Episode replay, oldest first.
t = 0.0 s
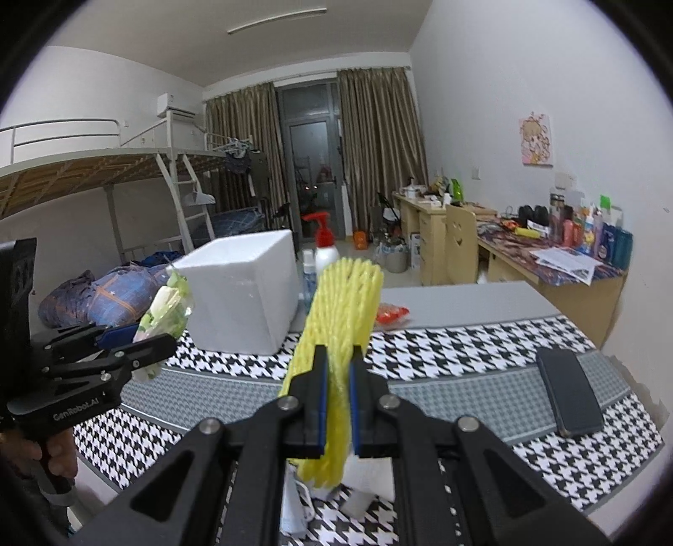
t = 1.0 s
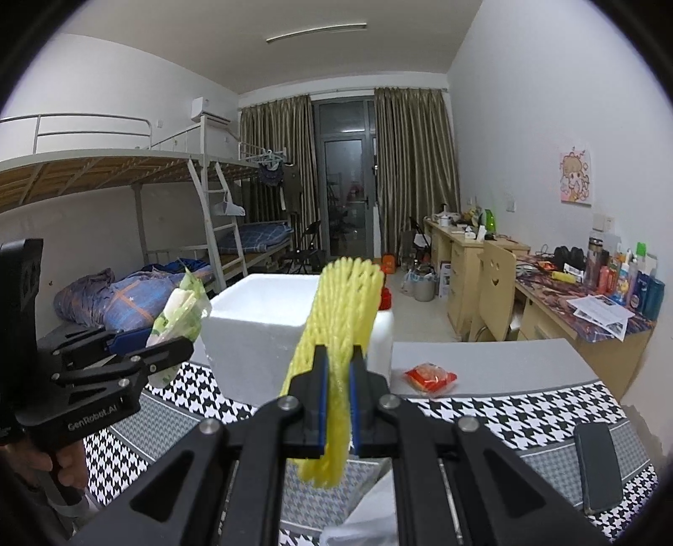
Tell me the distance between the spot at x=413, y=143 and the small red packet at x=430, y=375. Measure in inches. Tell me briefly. ~145.8 inches
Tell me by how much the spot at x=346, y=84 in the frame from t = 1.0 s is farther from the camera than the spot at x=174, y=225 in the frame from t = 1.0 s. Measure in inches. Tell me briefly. 20.7 inches more distance.
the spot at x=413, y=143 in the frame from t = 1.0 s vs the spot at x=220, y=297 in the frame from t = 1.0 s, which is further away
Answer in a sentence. I think the spot at x=413, y=143 in the frame from t = 1.0 s.
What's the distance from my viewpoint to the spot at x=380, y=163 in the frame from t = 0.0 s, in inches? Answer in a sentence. The depth is 135.8 inches.
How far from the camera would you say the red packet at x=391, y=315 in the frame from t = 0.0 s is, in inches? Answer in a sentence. That's 16.8 inches.
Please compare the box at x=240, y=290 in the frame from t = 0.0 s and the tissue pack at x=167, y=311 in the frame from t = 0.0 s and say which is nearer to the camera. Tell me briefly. The tissue pack.
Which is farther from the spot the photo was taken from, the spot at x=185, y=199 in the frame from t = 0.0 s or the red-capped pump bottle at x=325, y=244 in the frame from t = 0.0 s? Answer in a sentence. It's the spot at x=185, y=199 in the frame from t = 0.0 s.
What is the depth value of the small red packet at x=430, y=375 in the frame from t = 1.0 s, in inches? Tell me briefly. Around 15.0 inches.
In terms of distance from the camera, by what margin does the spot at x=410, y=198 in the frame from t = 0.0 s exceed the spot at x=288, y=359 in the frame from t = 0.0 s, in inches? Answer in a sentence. The spot at x=410, y=198 in the frame from t = 0.0 s is farther by 84.4 inches.
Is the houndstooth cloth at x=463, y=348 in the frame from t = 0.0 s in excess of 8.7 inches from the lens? yes
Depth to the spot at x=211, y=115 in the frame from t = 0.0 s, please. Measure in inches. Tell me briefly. Close to 126.3 inches.
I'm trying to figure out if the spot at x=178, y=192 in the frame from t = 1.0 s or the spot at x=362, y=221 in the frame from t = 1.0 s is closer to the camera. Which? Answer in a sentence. The nearer one is the spot at x=178, y=192 in the frame from t = 1.0 s.
